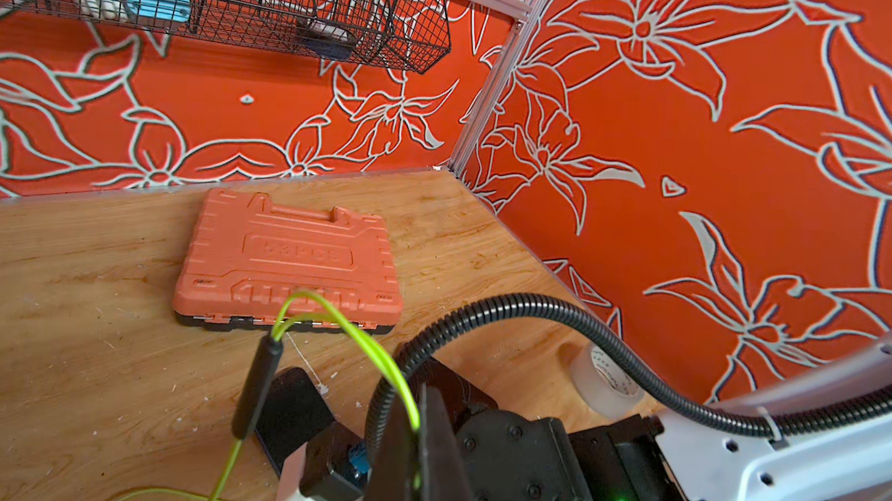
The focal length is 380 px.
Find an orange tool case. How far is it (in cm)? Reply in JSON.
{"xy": [265, 249], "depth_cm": 48.8}
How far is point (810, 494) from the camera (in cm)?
19.4
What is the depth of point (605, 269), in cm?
81.3
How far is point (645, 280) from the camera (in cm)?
75.8
